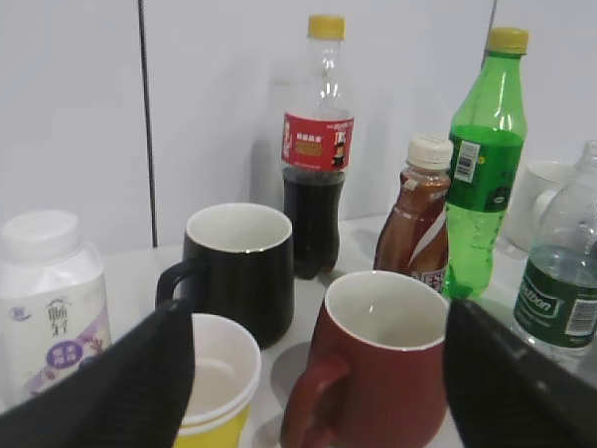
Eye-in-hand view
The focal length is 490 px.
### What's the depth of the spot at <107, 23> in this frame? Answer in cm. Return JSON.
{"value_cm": 40.8}

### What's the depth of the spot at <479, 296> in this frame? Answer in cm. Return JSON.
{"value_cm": 46.3}

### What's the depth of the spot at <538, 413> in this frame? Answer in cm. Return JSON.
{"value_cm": 7.6}

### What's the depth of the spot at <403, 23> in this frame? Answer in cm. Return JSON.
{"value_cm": 52.4}

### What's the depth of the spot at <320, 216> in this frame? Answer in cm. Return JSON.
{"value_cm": 44.5}

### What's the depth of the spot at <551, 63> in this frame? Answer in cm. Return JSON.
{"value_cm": 61.5}

